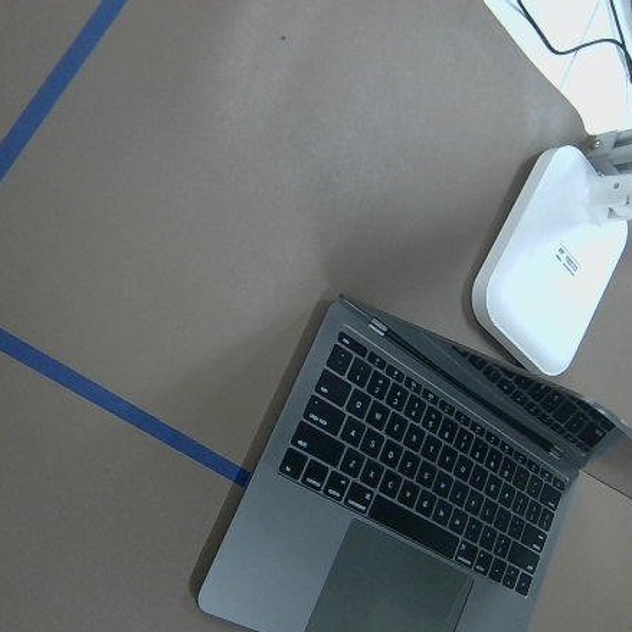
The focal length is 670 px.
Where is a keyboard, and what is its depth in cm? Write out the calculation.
Position in the image: (382, 445)
Endpoints: (398, 532), (460, 410)
Size in pixels = √((460 − 398)² + (532 − 410)²) = 137 px
Real size ≈ 10.2 cm
Depth = focal length × real size / size in pixels = 670 × 10.2 / 137 = 49.9 cm
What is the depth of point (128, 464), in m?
0.375
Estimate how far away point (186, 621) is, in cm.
39.8
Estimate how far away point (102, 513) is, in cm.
36.9
